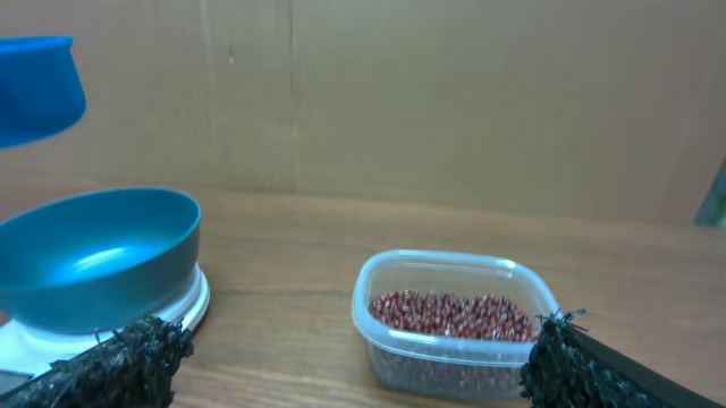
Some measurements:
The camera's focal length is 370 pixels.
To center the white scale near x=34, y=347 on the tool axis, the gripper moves 10 in left and 6 in down.
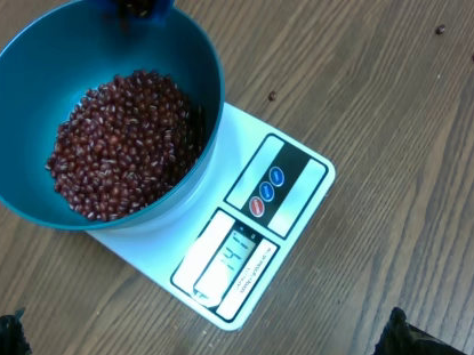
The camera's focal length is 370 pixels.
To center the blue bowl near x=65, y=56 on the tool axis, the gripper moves 4 in left and 2 in up.
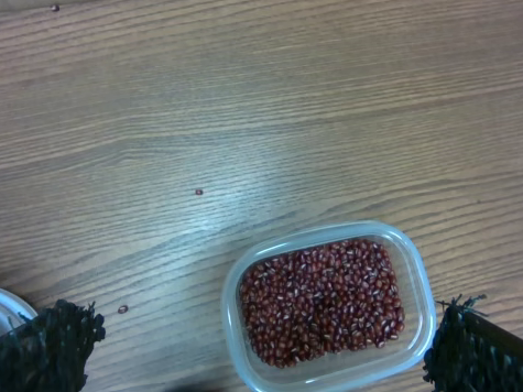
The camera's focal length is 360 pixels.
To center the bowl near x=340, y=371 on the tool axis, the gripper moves 2 in right and 7 in down.
